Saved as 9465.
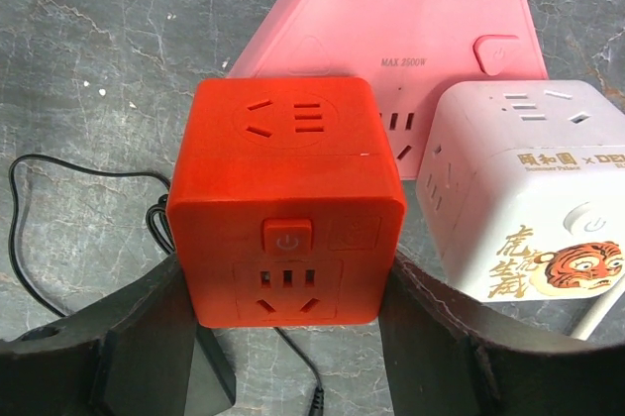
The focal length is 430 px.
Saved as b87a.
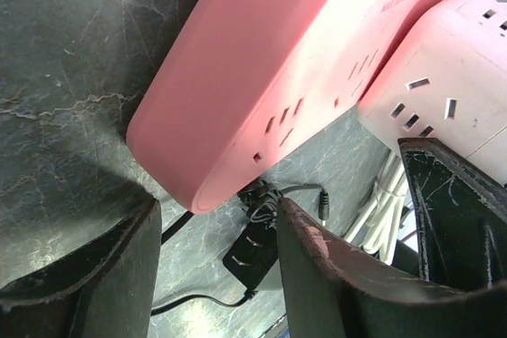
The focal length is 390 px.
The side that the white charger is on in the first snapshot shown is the right.
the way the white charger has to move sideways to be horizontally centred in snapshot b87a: left.
